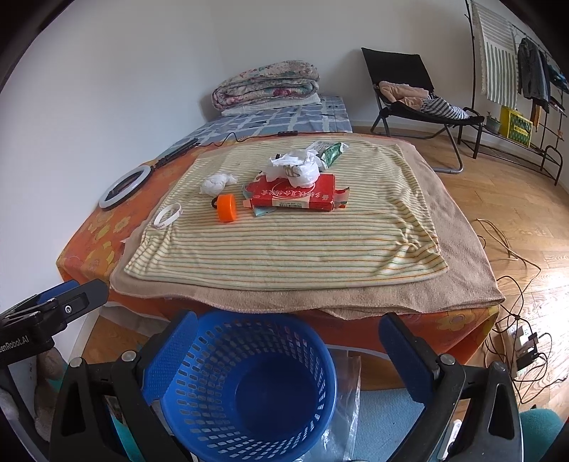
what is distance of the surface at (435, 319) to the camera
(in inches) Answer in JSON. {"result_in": 8.6}
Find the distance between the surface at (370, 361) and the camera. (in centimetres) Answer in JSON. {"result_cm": 44.1}
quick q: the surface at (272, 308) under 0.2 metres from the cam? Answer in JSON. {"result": false}
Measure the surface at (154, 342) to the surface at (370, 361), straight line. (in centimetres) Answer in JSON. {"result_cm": 50.3}
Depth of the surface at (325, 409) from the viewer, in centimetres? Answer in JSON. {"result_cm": 20.1}
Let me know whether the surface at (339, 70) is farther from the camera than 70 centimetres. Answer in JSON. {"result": true}
